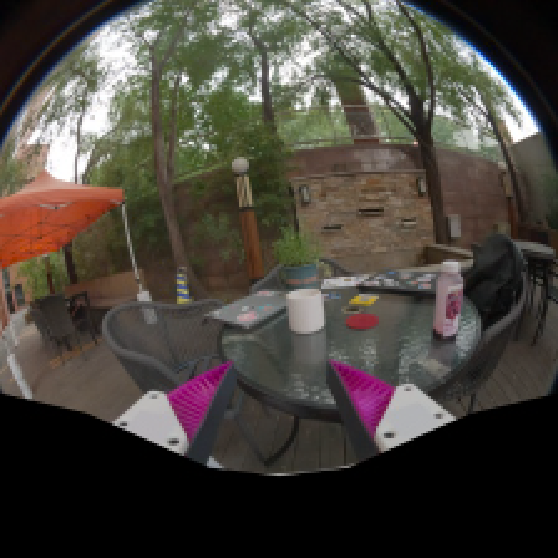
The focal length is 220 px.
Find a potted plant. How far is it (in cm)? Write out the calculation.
Location: (297, 252)
Edge pixels: (277, 257), (317, 257)
Size in pixels = 317 - 277 = 40 px
Actual size ≈ 16.1 cm
Depth = focal length * actual size / size in pixels = 220 * 16.1 / 40 = 88.6 cm
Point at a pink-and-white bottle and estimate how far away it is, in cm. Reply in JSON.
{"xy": [449, 282], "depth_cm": 34.8}
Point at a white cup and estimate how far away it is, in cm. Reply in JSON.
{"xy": [305, 307], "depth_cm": 52.7}
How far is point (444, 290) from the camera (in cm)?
35.8
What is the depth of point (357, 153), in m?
3.192
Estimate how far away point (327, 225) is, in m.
3.455
